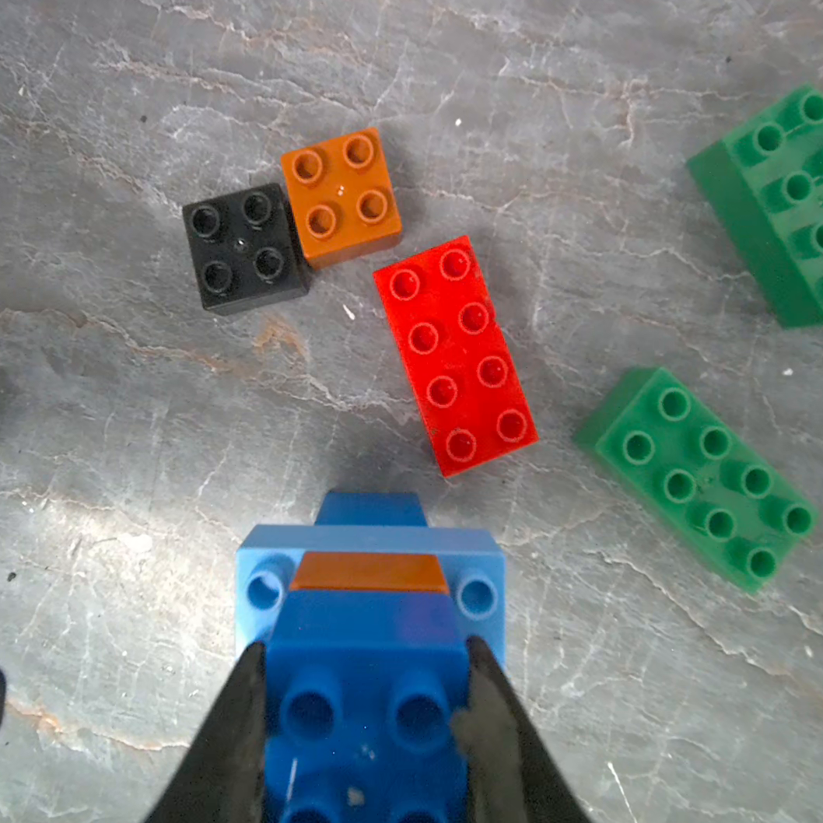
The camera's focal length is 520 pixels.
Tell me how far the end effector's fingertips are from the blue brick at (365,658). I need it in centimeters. It measures 1.7 centimeters.
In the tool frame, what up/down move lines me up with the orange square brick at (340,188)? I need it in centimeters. Move the gripper 6.2 centimeters up.
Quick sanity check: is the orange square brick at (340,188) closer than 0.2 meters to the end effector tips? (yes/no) yes
